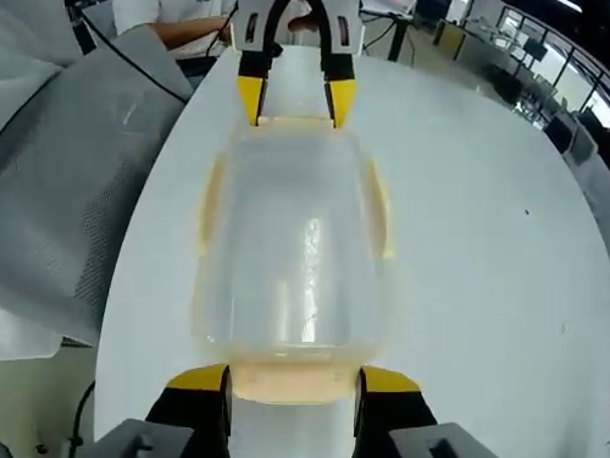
point <153, 43> depth value	288mm
viewer distance to point <127, 221>	266mm
point <387, 193> camera depth	295mm
depth of point <426, 180>	320mm
point <148, 84> → point <153, 43> length	87mm
